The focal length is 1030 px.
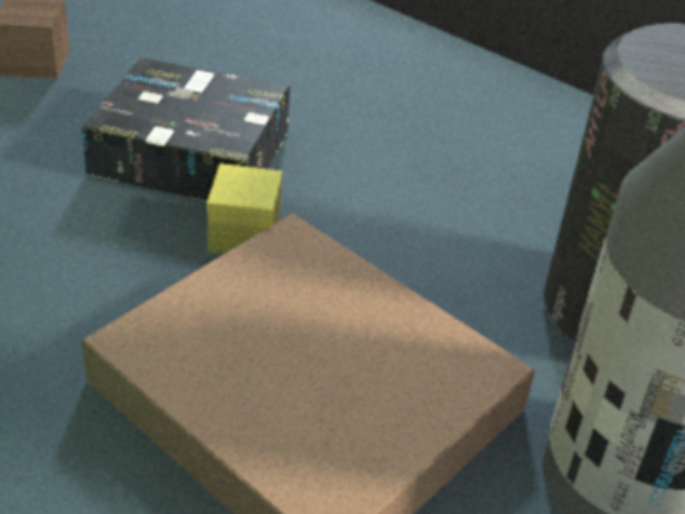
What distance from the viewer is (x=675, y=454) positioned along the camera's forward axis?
322mm

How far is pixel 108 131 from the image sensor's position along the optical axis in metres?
0.469

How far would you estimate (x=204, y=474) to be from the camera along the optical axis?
1.167ft

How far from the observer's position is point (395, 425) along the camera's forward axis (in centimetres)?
35.9

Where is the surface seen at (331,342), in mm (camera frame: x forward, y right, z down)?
(387, -4, 32)

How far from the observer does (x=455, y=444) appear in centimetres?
35.7

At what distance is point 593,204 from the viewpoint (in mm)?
385

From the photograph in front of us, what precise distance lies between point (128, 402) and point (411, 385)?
10.2 cm

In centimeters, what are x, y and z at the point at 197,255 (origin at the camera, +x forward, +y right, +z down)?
(45.2, -6.4, -0.1)

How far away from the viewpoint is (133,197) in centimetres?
48.0

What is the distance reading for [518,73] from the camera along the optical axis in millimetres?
590

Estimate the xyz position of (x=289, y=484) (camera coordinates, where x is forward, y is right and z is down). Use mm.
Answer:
(337, -17, 73)

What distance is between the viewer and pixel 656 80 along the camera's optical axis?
35.2 centimetres
